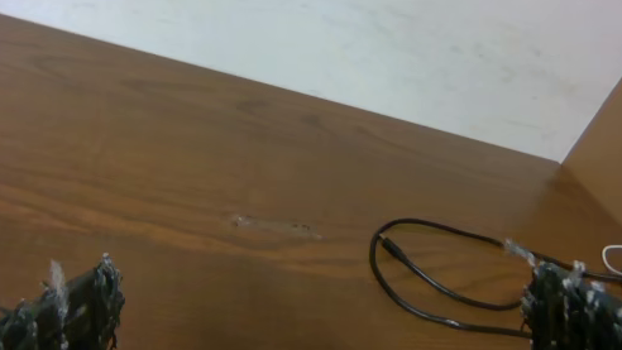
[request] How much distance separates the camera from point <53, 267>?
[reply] 10.5 in
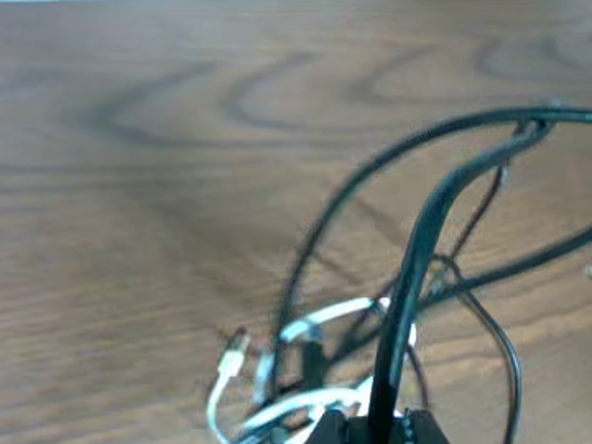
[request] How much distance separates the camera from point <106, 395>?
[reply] 12.8 in
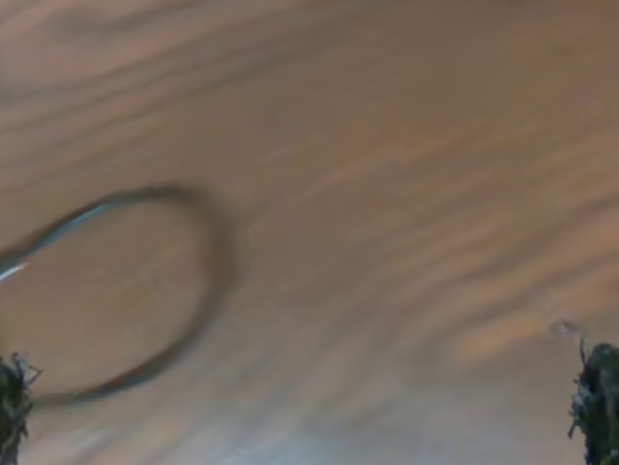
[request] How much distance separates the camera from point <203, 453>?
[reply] 12.5 in
